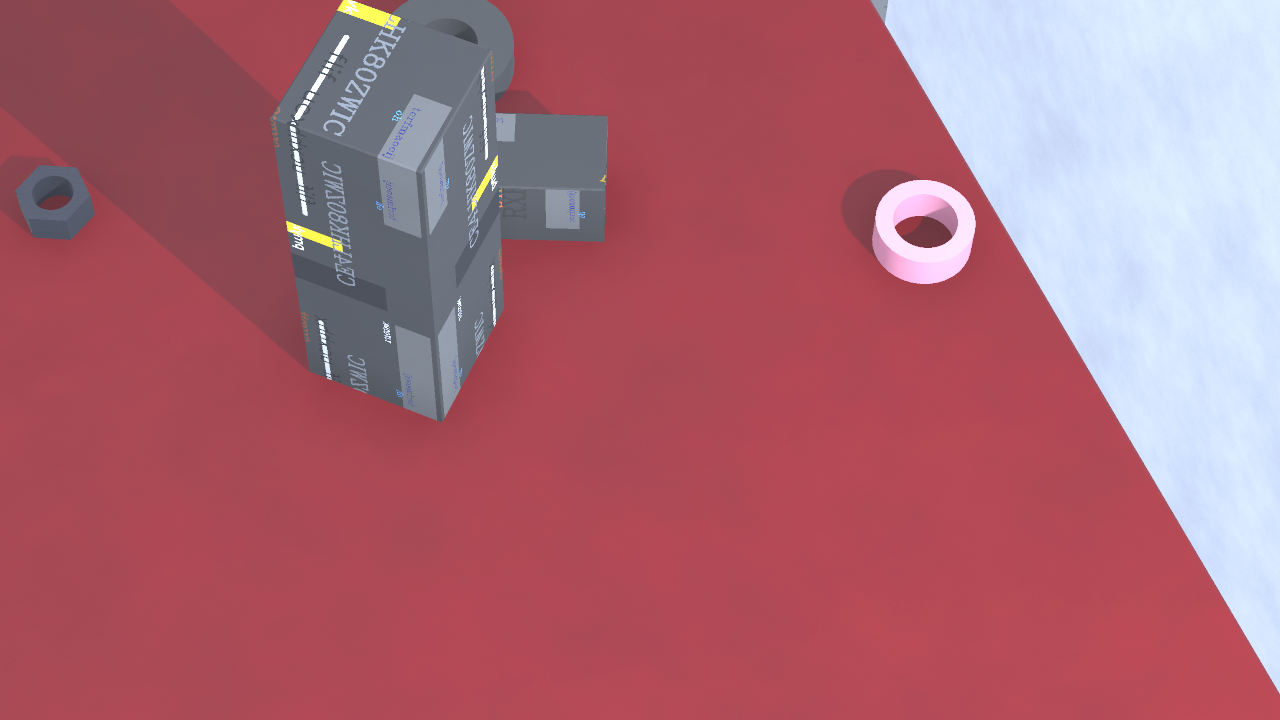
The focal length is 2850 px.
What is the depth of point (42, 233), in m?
1.40
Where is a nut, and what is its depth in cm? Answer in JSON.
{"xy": [47, 188], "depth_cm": 141.2}
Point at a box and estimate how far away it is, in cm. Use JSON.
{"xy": [552, 176], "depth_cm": 137.5}
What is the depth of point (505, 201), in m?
1.38
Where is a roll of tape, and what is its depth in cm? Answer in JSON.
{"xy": [931, 206], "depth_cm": 141.4}
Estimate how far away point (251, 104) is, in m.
1.45
